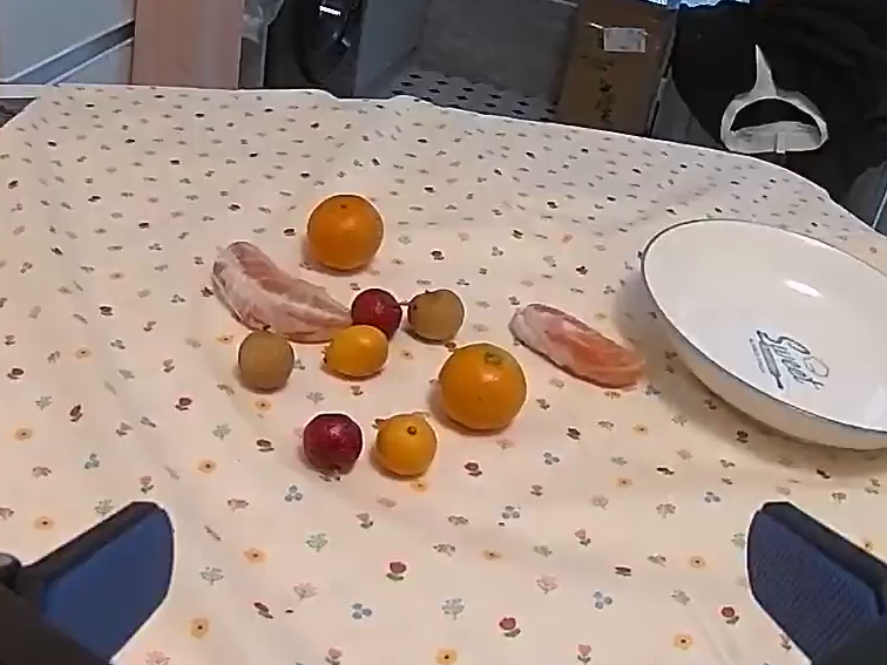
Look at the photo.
To push the orange seen at (x=482, y=385) away from the red fruit seen at (x=332, y=438), should I put my hand on the left or right side of the orange seen at (x=482, y=385), as seen from the camera?
A. right B. left
B. left

To nest the red fruit seen at (x=332, y=438) onto the orange seen at (x=482, y=385), which horizontal direction must the red fruit seen at (x=332, y=438) move as the camera sees it: right or left?
A. right B. left
A. right

